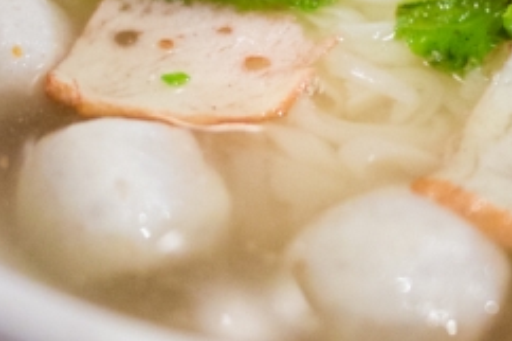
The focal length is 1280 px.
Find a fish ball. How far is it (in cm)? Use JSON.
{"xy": [400, 276], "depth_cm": 18.0}
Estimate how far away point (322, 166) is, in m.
0.211
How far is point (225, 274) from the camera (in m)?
0.193
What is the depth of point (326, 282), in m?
0.183
